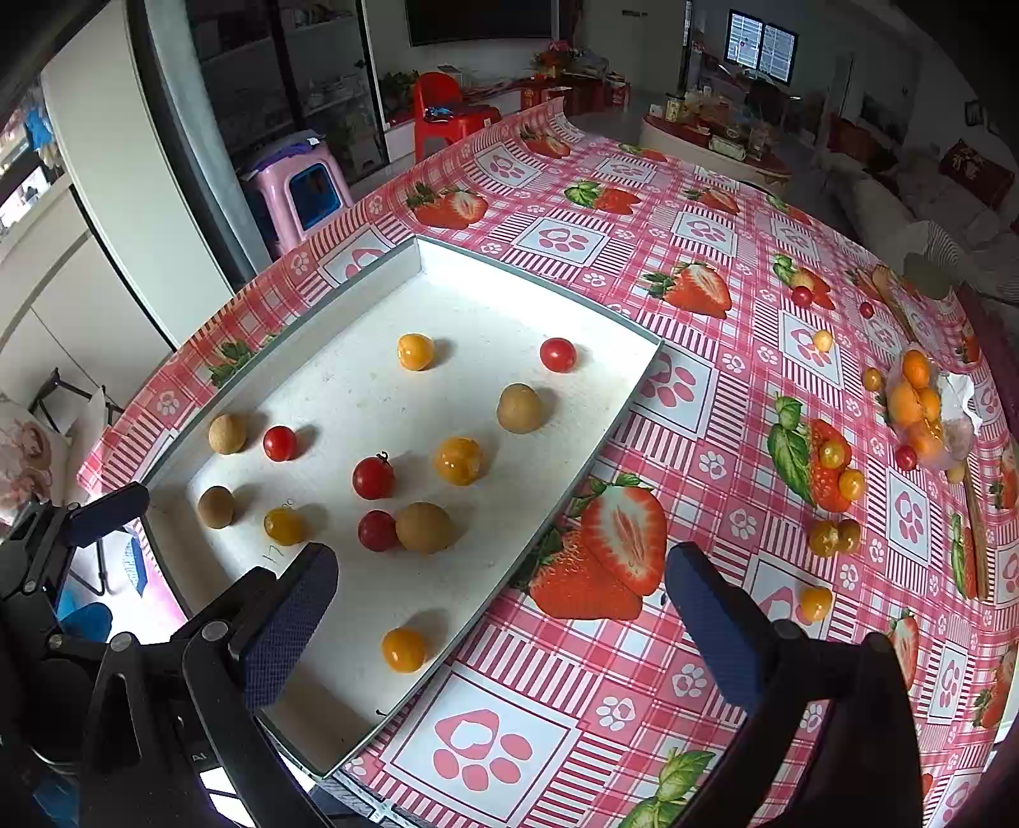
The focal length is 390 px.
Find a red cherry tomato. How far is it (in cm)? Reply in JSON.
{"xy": [373, 481], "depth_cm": 18.8}
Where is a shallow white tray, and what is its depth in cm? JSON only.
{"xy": [330, 378], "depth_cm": 24.6}
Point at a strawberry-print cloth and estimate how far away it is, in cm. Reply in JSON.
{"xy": [574, 714], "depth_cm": 14.7}
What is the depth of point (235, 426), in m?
0.206
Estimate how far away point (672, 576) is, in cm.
9.7
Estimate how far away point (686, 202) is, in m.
0.384
